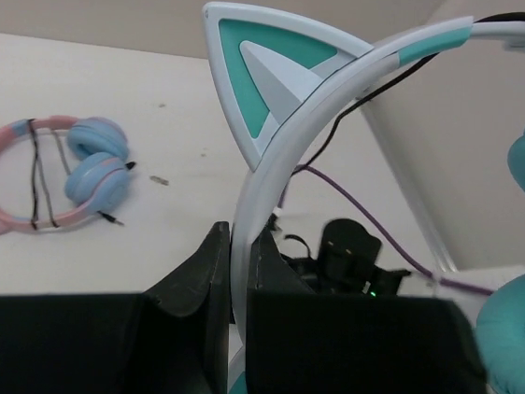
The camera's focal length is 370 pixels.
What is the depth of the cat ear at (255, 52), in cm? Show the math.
Physical span ≈ 4.2 cm
Endpoints: (206, 4), (305, 101)
Span in the image = √((305 - 206)² + (101 - 4)²) = 139 px
Distance from the camera = focal length · physical span / span in the image = 370 · 4.2 / 139 = 11.2 cm
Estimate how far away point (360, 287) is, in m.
0.441
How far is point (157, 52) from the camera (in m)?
0.763
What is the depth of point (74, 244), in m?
0.504
